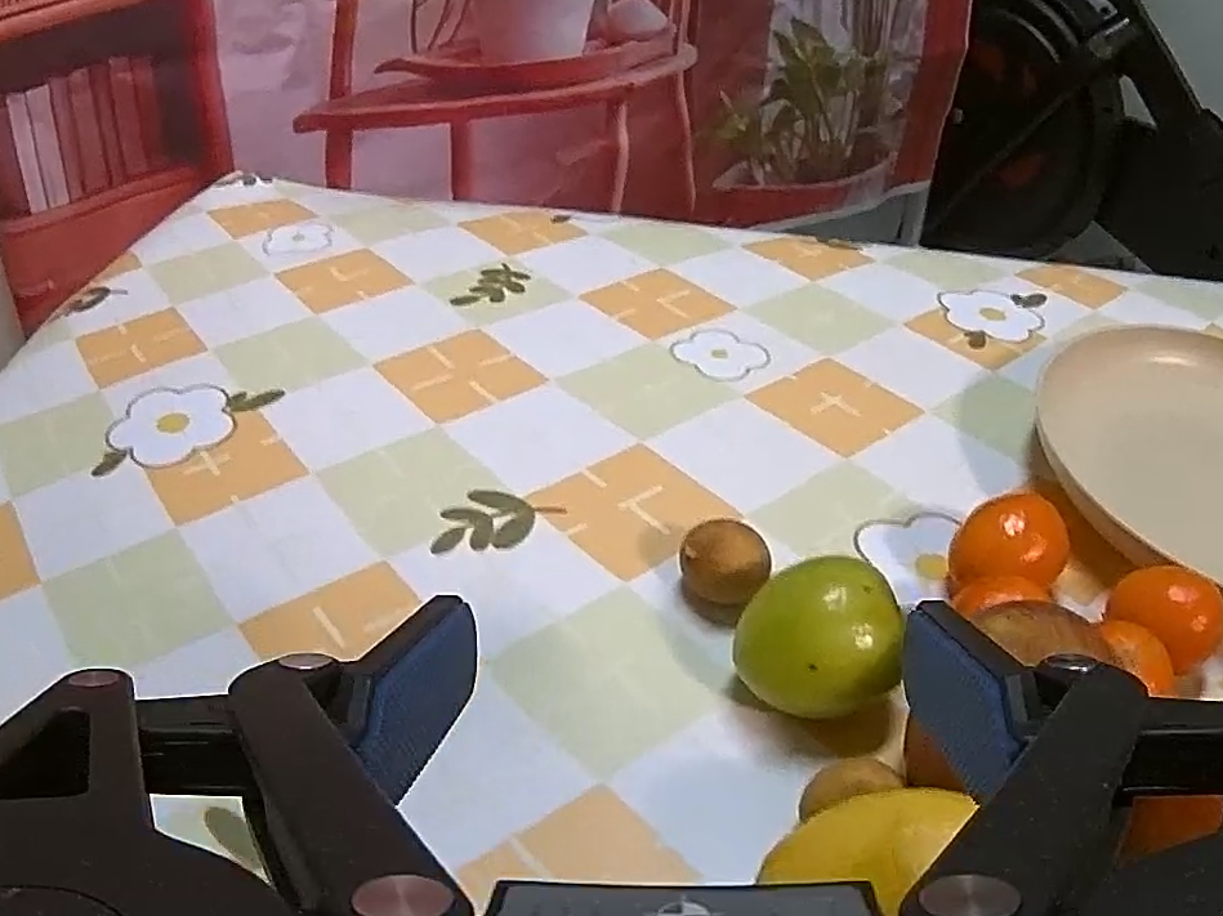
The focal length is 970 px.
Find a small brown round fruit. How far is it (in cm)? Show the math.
Location: (722, 562)
Edges: (725, 519), (725, 608)
Size in the image = 608 - 519 = 89 px
True size ~ 2.8 cm
Distance from the camera = focal length * true size / size in the image = 970 * 2.8 / 89 = 30.5 cm
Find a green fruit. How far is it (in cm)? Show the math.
Location: (822, 631)
Edges: (741, 679), (895, 601)
Size in the image = sqrt((895 - 741)**2 + (679 - 601)**2) = 173 px
True size ~ 4.7 cm
Distance from the camera = focal length * true size / size in the image = 970 * 4.7 / 173 = 26.4 cm
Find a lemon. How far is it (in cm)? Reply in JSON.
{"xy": [887, 840], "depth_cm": 18.2}
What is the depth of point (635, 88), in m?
1.006
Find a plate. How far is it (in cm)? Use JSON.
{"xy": [1203, 451], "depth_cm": 38.7}
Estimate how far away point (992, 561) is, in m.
0.298
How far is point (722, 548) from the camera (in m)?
0.297
